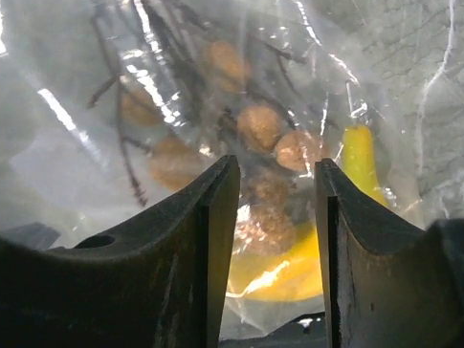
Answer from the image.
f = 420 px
- Give me the fingertip distance to the brown ball at x=299, y=147.
- 4.7 cm
